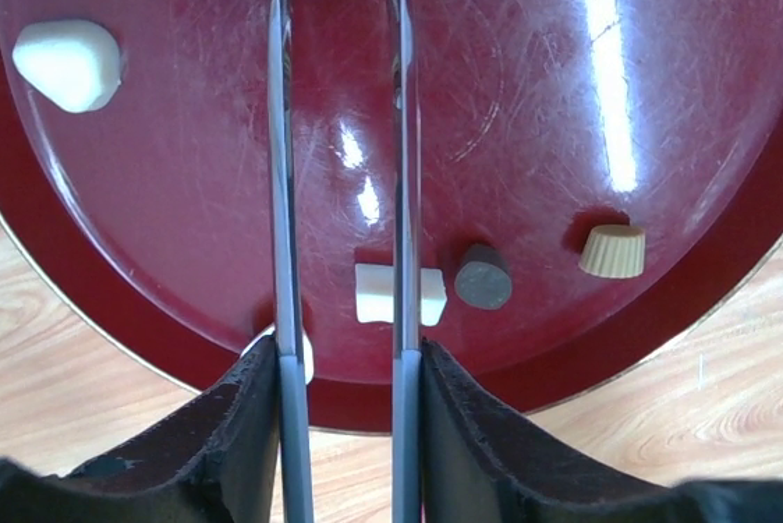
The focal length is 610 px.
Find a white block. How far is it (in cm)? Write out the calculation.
Pixel: (64, 50)
Edge pixels: (66, 21), (66, 110)
Size in pixels = 110 - 21 = 89 px
Physical size ≈ 2.9 cm
Distance from the camera = focal length × physical size / size in pixels = 610 × 2.9 / 89 = 19.9 cm
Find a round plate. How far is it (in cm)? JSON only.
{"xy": [647, 67], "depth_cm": 21.3}
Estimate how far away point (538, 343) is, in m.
0.28
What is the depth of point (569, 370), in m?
0.27
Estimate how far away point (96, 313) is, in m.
0.24
